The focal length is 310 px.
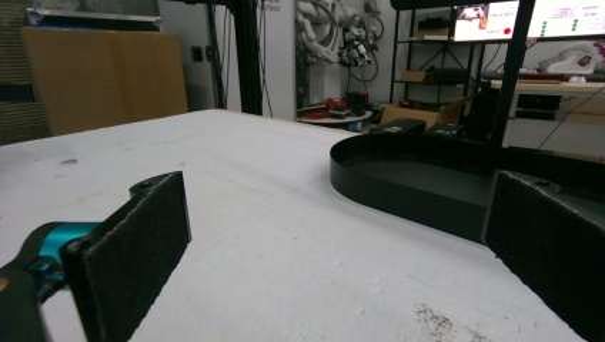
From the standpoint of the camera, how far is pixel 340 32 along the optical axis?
331.8 centimetres

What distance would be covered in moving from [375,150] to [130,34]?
1.852 metres

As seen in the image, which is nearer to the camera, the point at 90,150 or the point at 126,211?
the point at 126,211

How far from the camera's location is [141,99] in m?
1.870

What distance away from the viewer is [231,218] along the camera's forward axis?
10.38 inches

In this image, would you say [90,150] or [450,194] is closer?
[450,194]

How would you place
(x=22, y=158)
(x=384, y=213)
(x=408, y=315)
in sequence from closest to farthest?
(x=408, y=315), (x=384, y=213), (x=22, y=158)

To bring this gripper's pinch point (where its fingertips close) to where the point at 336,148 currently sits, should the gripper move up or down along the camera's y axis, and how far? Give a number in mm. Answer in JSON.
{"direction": "up", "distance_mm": 31}

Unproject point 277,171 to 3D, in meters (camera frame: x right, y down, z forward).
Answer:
(-0.028, 0.001, 0.360)

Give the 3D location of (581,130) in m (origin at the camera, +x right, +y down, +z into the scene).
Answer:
(1.373, -0.198, 1.514)

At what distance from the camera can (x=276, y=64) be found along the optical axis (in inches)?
103.24

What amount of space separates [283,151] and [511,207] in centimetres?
35.9

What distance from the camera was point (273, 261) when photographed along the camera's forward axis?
8.30 inches

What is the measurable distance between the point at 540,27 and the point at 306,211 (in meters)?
1.619

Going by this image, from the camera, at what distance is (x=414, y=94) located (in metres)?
3.557

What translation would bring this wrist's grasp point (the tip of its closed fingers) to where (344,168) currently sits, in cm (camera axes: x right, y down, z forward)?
(3.0, -0.8, 17.5)

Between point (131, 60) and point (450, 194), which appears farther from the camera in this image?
point (131, 60)

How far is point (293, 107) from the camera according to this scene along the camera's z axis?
9.478 feet

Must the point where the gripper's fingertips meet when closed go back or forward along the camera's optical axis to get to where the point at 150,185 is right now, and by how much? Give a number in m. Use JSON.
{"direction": "back", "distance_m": 0.033}

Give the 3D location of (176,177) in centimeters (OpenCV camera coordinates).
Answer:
(-3.6, 0.2, 8.8)

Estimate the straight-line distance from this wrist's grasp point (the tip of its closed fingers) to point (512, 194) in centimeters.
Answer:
5.6

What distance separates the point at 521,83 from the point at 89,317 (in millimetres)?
1531

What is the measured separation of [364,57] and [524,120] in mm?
1912

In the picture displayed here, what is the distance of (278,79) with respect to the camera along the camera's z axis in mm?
2686

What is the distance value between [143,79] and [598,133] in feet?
7.960

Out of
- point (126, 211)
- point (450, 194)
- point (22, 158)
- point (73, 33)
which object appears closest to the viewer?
point (126, 211)

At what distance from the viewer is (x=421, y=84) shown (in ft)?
11.325
